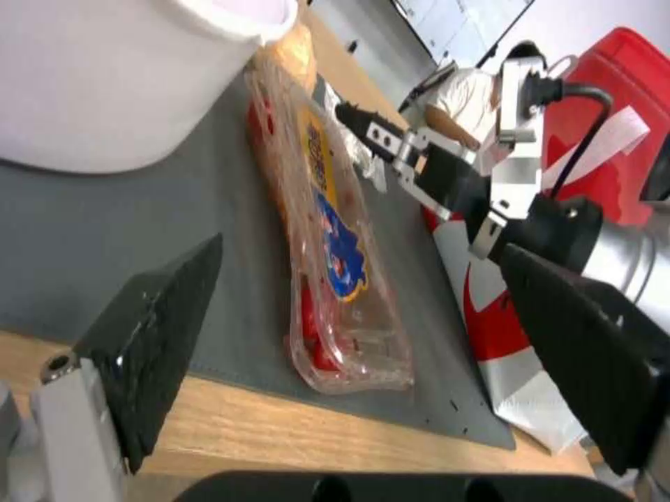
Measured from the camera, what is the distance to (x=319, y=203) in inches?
9.19

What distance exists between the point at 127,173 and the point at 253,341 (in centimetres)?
9.4

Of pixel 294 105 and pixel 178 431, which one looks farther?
pixel 294 105

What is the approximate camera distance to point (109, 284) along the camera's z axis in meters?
0.145

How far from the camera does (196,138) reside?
22.6cm

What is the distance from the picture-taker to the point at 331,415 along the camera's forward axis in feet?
0.679

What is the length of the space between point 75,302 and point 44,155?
0.162 feet

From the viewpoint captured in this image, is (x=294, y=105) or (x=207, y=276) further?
(x=294, y=105)

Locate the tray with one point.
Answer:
(336, 265)

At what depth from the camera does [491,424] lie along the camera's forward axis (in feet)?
1.230

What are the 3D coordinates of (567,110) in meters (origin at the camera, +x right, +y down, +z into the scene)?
(0.236, -0.109, 0.341)

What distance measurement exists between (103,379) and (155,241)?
0.114 m

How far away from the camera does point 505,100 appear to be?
225 millimetres

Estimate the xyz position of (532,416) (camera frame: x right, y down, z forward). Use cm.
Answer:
(23.4, 14.5, 39.8)

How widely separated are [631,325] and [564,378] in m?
0.021

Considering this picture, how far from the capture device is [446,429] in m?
0.299

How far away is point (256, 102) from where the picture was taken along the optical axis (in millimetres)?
249

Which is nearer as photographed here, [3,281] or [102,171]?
[3,281]
